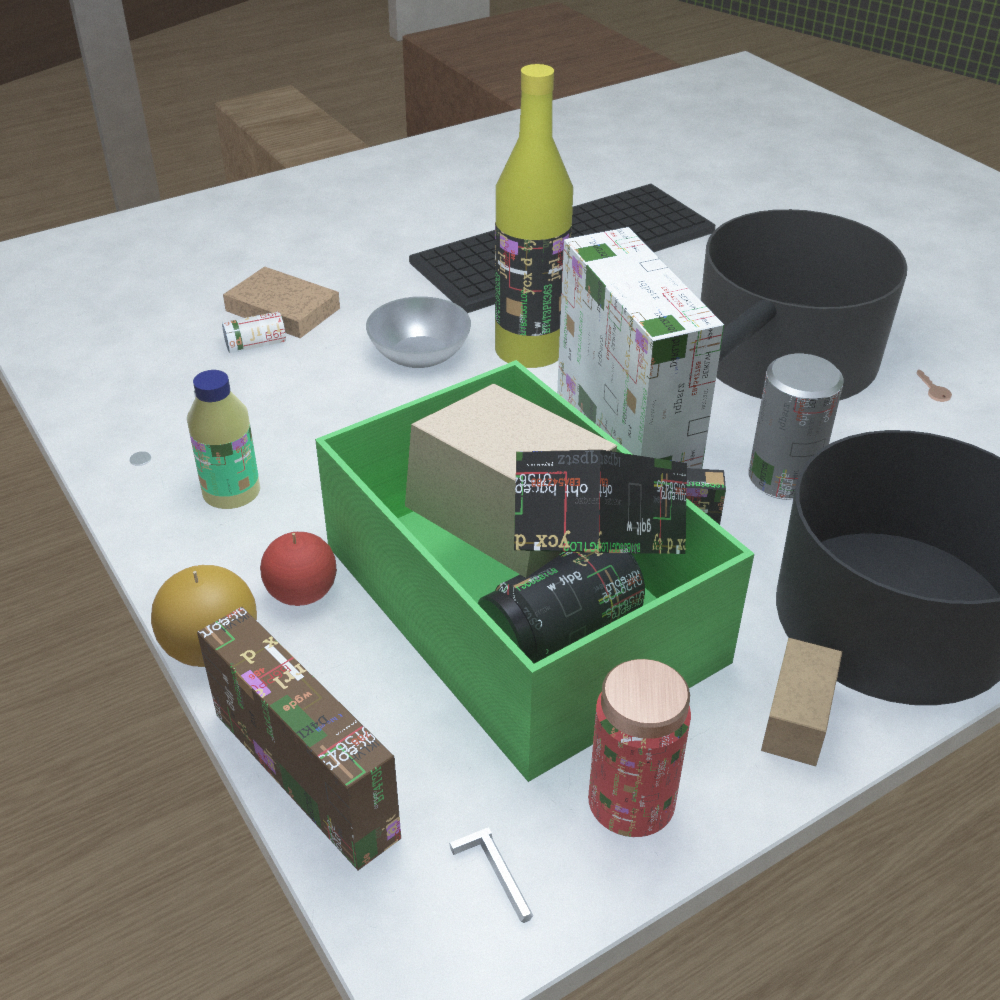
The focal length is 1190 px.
Looking through the camera, the box seen at (x=482, y=468) is about 903 mm away.
The range from the camera to the can seen at (x=793, y=420) is 1035 mm.
The point at (x=354, y=861) and the hex key seen at (x=497, y=867) sit about 96 mm from each other.
Looking through the camera, the hex key seen at (x=497, y=867) is about 800 mm away.
The point at (x=450, y=253) lies at roughly 1401 mm from the camera.
From the camera's viewpoint, the closer of the point at (x=43, y=507) and the point at (x=675, y=214) is the point at (x=675, y=214).
In the depth comparison of the point at (x=354, y=861) and the point at (x=420, y=373), the closer one is the point at (x=354, y=861).
How much farther the point at (x=667, y=164) is than the point at (x=347, y=450) from the camera: 632 mm.
